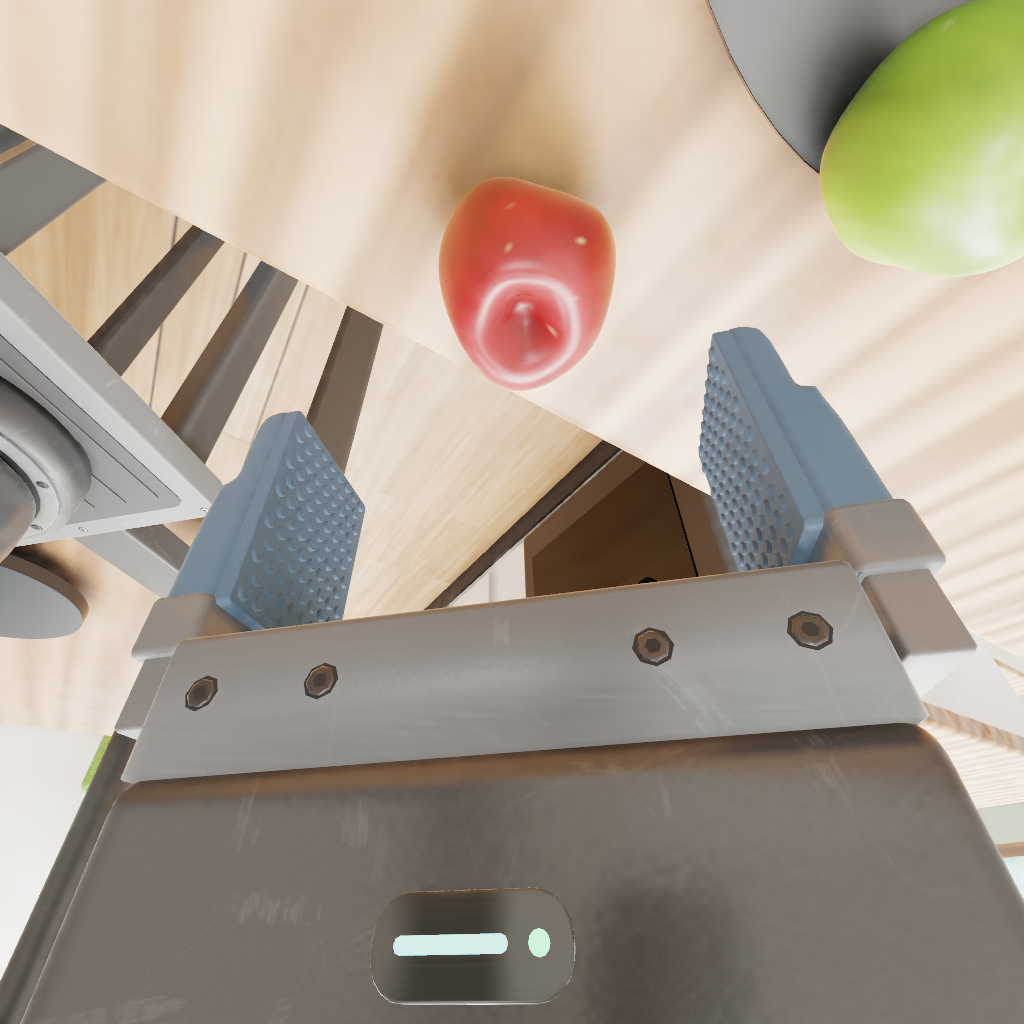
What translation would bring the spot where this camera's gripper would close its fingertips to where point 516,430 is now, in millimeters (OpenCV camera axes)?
(13, -215, 1342)

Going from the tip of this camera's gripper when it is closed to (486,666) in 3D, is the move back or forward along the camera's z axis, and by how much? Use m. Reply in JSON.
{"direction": "back", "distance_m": 0.066}

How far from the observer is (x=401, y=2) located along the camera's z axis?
0.485 ft

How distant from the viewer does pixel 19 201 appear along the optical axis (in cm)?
23.8

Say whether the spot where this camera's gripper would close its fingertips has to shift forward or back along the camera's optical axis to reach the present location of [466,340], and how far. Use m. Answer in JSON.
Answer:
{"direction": "forward", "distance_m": 0.034}

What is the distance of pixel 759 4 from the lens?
5.47 inches

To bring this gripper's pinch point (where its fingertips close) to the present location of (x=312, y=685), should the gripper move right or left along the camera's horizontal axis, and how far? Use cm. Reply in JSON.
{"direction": "left", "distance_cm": 2.6}

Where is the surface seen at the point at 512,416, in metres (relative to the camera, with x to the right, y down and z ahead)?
(0.001, -0.267, 1.431)

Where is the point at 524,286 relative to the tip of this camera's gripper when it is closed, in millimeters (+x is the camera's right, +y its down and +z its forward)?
(4, -46, 21)

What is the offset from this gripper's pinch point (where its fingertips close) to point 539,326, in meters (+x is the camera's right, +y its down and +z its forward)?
(0.009, -0.040, 0.036)

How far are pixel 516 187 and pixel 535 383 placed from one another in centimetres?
5.8

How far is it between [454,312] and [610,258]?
0.169ft

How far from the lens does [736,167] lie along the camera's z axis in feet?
0.595

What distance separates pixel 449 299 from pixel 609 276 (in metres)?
0.051

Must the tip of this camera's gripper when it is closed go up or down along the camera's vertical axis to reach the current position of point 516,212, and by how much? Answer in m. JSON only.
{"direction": "up", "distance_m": 0.067}

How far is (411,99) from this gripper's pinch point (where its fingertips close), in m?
0.123

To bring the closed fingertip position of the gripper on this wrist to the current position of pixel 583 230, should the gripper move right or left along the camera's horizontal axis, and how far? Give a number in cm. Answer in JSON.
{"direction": "right", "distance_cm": 2.1}

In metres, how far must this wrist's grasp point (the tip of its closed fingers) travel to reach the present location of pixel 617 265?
0.120

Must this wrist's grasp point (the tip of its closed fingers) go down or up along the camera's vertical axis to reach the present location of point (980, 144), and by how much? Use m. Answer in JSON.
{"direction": "up", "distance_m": 0.062}

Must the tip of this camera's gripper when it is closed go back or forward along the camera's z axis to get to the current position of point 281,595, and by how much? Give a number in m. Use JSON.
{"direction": "back", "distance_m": 0.026}
